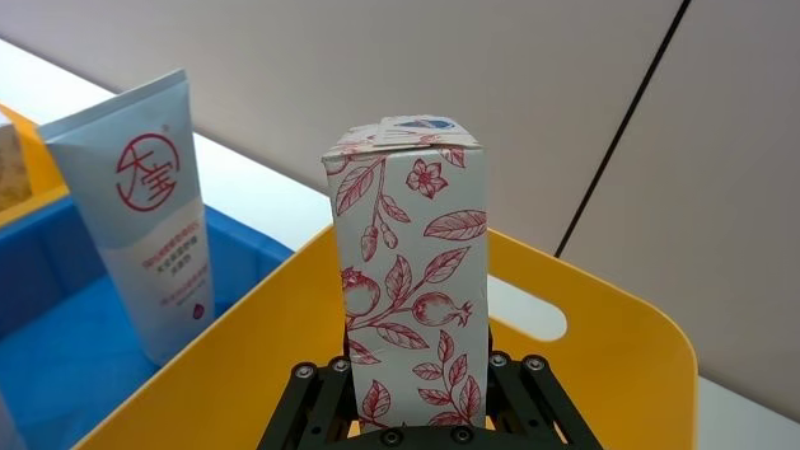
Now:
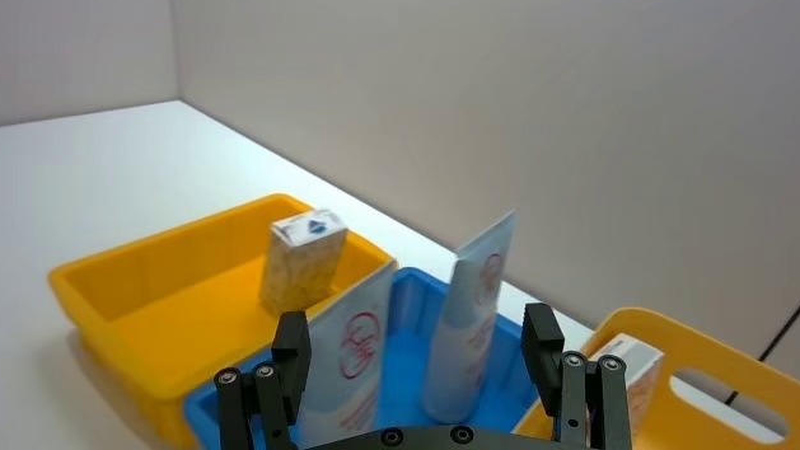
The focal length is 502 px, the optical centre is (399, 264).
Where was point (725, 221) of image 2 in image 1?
[495, 68]
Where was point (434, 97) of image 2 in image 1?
out of view
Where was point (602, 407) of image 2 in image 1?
on the gripper
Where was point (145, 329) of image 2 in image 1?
out of view
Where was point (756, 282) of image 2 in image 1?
[536, 144]
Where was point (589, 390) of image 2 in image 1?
on the gripper
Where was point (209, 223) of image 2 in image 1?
out of view
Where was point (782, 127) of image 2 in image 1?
out of view
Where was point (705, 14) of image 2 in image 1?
out of view
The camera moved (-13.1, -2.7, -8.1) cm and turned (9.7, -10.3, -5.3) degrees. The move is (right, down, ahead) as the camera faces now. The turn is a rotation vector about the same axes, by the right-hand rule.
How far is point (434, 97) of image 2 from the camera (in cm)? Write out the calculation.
In image 1: out of view, so can't triangulate
Depth ≈ 52.9 cm
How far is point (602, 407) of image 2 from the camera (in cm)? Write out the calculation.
In image 1: it moves with the camera, so can't triangulate
Depth ≈ 14.1 cm
